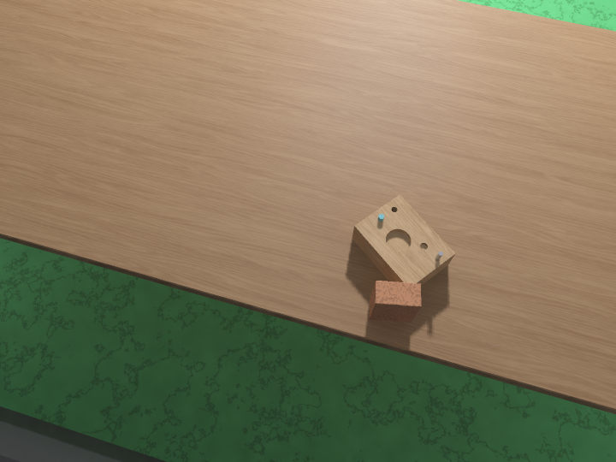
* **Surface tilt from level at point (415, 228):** 0 deg
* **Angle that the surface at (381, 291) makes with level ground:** 0 deg
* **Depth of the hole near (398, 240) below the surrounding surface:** 1 cm
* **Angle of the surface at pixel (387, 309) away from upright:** 0 deg
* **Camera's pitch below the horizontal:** 65 deg
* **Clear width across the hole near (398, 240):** 5 cm
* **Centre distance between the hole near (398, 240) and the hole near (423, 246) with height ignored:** 5 cm
